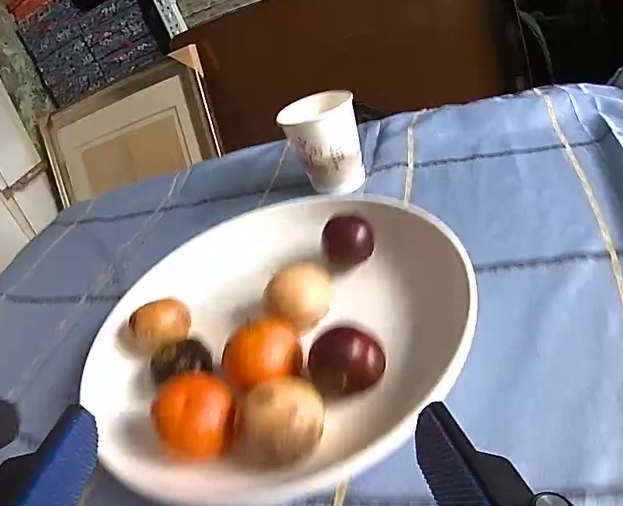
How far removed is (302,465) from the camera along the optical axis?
215 millimetres

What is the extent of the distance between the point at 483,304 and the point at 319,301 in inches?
4.12

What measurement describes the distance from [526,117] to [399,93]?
795mm

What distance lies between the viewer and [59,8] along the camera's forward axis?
131.6 cm

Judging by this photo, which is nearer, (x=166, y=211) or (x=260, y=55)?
(x=166, y=211)

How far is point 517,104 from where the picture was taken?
480mm

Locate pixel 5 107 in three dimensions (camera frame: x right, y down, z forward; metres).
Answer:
(-1.041, -0.530, 1.355)

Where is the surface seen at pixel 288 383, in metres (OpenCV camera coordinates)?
(-0.011, 0.063, 0.226)

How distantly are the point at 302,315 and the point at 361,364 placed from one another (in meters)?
0.070

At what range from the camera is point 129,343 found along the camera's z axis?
331 millimetres

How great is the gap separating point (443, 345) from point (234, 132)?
122.7cm

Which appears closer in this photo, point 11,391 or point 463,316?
point 463,316

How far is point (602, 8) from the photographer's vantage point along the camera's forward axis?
855mm

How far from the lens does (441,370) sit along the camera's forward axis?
8.63 inches

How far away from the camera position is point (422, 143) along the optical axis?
0.480 meters

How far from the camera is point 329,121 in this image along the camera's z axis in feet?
1.353

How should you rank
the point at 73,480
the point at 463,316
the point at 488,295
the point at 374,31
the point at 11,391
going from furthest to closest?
the point at 374,31 > the point at 11,391 > the point at 488,295 > the point at 463,316 > the point at 73,480

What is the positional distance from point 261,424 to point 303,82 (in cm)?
117.0

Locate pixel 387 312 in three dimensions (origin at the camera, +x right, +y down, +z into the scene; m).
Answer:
(0.049, 0.038, 0.301)

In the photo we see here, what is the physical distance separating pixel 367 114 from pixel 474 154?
85.5 cm

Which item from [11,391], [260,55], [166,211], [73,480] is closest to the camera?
[73,480]

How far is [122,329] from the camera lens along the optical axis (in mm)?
334

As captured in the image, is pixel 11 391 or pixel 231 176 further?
pixel 231 176
